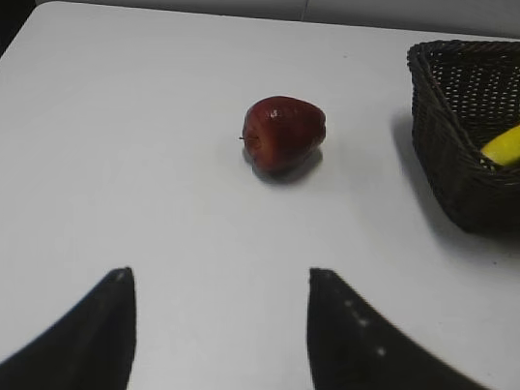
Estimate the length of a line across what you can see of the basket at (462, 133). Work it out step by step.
True size ≈ 19.0 cm
Opposite edges: (463, 41), (463, 229)
Apparent size = 229 - 41 = 188 px
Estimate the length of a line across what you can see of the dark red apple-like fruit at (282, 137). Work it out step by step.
True size ≈ 7.8 cm
Opposite edges: (243, 129), (319, 145)
Apparent size = √((319 - 243)² + (145 - 129)²) = 78 px
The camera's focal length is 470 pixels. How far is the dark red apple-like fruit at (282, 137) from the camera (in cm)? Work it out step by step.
Depth = focal length × true size / apparent size = 470 × 7.8 / 78 = 47.0 cm
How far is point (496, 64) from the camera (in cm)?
48.3
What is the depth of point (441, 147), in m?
0.428
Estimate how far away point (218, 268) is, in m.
0.411
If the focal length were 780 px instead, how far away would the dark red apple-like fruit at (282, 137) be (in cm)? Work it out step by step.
Depth = focal length × true size / apparent size = 780 × 7.8 / 78 = 78.0 cm
